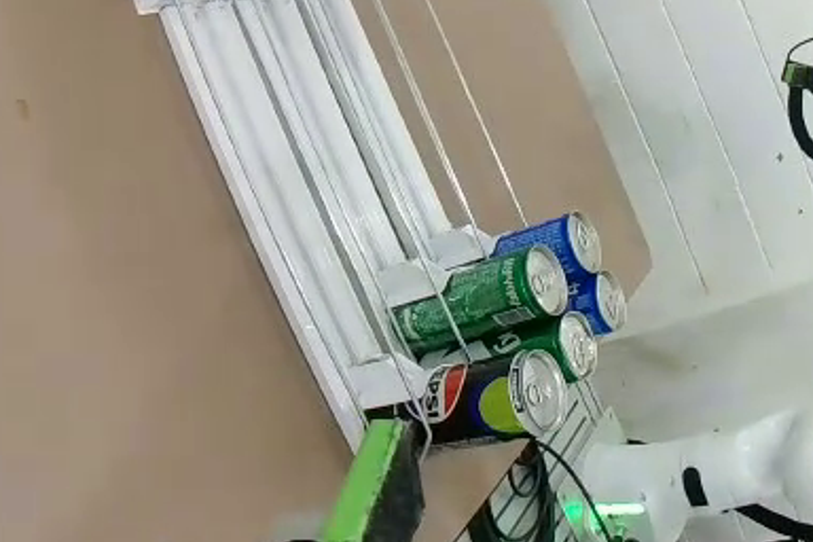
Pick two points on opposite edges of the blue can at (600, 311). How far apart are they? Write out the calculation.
True size ≈ 4.5 cm
Edges: (589, 278), (607, 332)
Size in the image = √((607 - 589)² + (332 - 278)²) = 57 px
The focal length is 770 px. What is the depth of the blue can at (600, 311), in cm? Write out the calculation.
Distance = focal length × true size / size in the image = 770 × 4.5 / 57 = 60.8 cm
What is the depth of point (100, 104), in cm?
42.4
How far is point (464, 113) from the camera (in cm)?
79.0
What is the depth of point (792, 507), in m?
0.892
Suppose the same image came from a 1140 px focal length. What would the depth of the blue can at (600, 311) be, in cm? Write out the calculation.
Distance = focal length × true size / size in the image = 1140 × 4.5 / 57 = 90.0 cm
